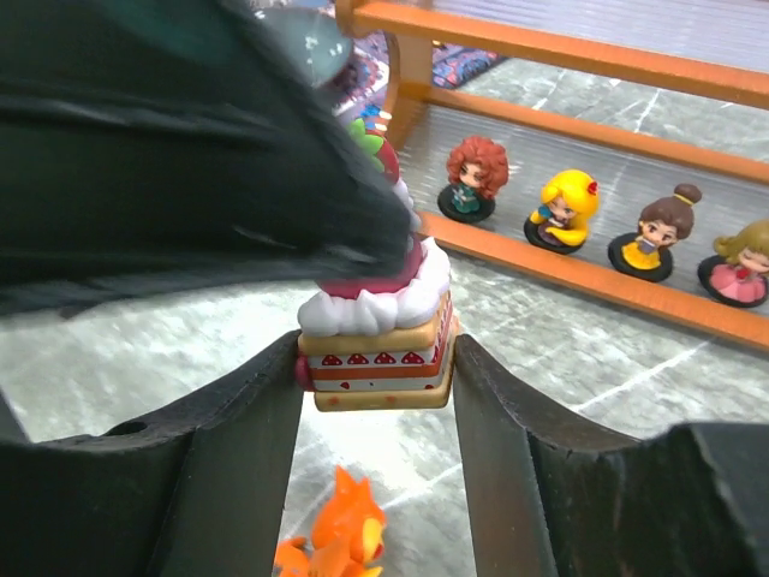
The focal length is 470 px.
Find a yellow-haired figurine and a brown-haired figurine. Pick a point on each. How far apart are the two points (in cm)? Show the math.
Yellow-haired figurine: pixel (556, 227), depth ≈ 34.1 cm
Brown-haired figurine: pixel (639, 255), depth ≈ 33.2 cm
Gap in the image plane ≈ 6.0 cm
Depth gap = 34.1 − 33.2 = 0.9 cm
Distance = √(gap in the image plane² + depth gap²) = √(6.0² + 0.9²) = 6.1 cm
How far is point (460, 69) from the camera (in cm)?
51.9
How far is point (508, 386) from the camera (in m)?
0.105
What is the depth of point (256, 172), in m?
0.070
